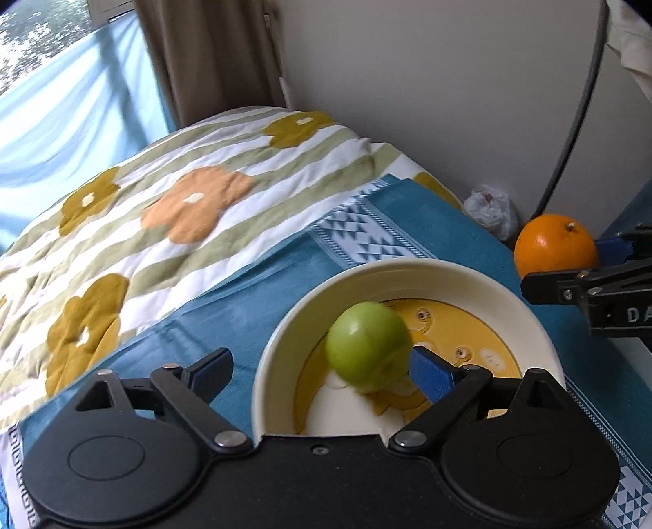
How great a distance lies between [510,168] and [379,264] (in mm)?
661

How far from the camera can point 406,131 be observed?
86.6 centimetres

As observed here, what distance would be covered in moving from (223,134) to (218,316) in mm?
840

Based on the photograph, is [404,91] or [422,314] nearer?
[422,314]

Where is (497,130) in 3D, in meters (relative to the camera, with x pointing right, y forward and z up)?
(0.427, 0.621, 0.339)

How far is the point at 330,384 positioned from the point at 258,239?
432mm

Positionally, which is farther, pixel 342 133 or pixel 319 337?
pixel 342 133

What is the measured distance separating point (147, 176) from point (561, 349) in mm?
1001

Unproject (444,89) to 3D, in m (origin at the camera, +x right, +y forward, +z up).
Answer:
(0.313, 0.668, 0.469)

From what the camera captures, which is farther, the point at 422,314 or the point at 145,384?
the point at 422,314

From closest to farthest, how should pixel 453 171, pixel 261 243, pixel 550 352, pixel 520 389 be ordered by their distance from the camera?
pixel 520 389
pixel 550 352
pixel 261 243
pixel 453 171

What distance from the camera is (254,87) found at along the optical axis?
1.172 metres

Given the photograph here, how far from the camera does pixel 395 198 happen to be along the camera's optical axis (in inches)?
12.23

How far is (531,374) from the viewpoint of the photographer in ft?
0.274

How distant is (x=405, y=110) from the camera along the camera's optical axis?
0.816 meters

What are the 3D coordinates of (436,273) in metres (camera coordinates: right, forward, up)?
(0.082, 0.218, -0.006)

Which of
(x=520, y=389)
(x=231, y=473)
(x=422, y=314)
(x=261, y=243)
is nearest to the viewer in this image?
(x=231, y=473)

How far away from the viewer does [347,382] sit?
168 mm

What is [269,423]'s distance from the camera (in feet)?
0.501

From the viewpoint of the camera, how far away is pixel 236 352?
21.6 centimetres

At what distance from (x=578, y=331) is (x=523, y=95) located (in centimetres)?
59.2

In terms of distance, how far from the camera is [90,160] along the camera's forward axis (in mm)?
995

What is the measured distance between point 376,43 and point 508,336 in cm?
89.3
